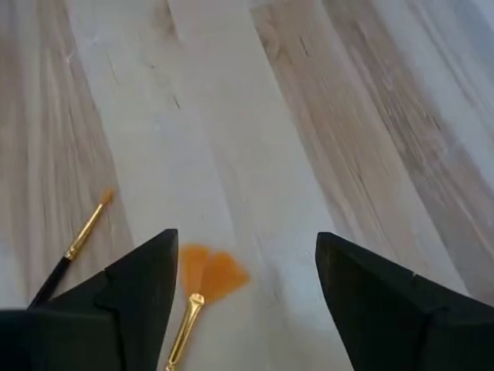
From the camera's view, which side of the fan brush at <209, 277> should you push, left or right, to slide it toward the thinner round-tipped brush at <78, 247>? Right.
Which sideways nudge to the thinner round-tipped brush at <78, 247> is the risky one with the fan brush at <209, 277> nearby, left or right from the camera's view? Right.
